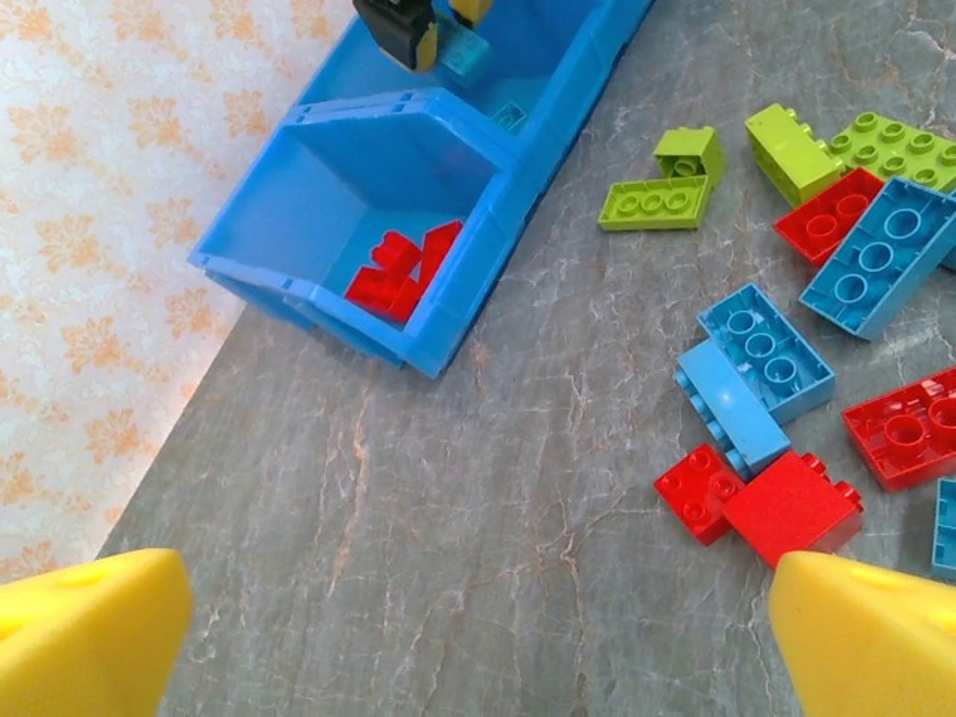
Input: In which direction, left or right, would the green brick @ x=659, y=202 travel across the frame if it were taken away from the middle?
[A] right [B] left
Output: [A] right
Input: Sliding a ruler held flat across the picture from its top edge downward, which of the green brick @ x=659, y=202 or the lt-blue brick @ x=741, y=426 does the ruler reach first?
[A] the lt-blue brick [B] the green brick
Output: [B] the green brick
